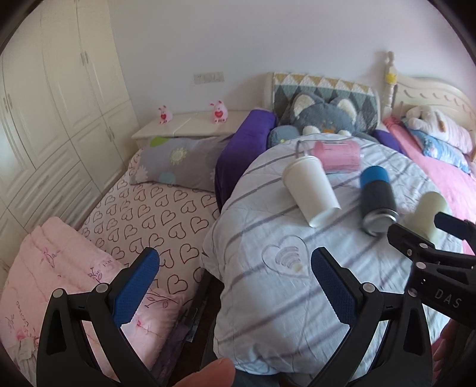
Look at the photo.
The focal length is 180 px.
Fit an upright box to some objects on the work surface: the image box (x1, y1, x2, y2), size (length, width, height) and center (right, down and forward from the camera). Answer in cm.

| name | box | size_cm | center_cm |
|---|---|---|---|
| white paper cup | [282, 156, 341, 228] | [8.5, 5.9, 6.5] | [10.7, 0.2, 26.0] |

